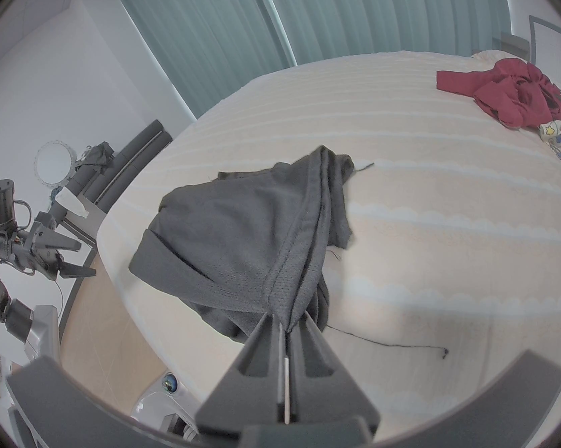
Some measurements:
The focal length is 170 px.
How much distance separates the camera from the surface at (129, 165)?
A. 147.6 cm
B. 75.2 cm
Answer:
A. 147.6 cm
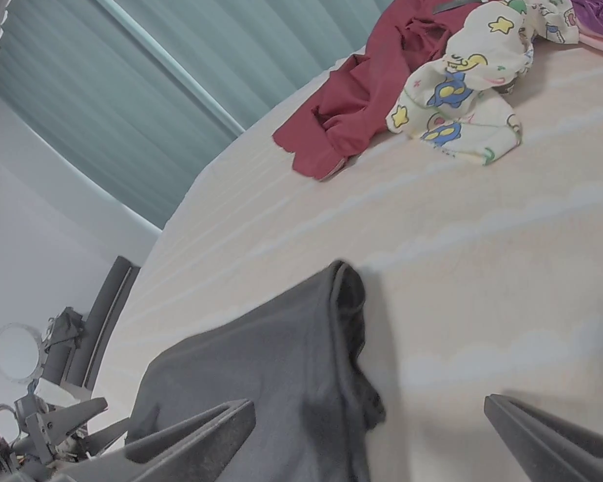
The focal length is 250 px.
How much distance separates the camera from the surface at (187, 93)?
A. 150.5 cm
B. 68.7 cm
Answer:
A. 150.5 cm
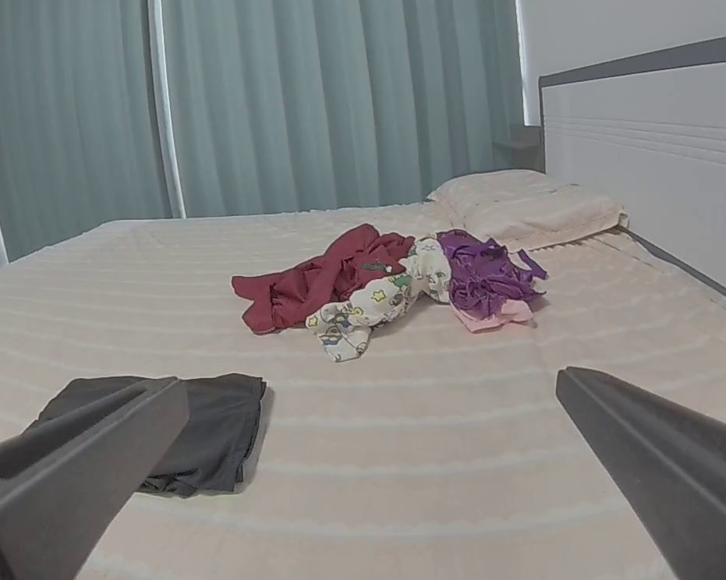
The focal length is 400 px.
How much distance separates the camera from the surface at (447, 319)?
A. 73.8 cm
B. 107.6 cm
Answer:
A. 73.8 cm
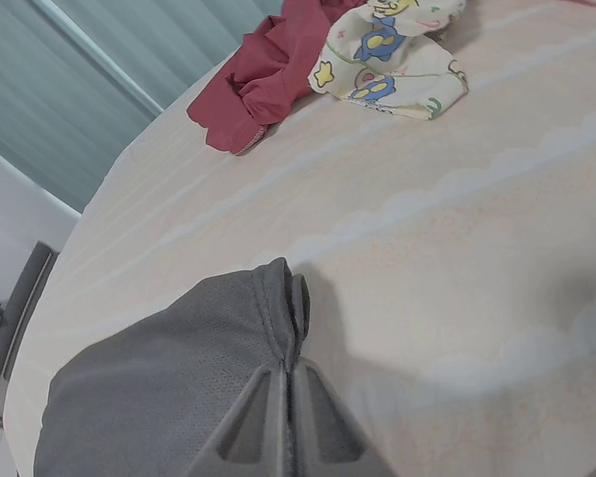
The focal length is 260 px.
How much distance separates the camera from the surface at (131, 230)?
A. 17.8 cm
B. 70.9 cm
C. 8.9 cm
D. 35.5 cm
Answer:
D. 35.5 cm
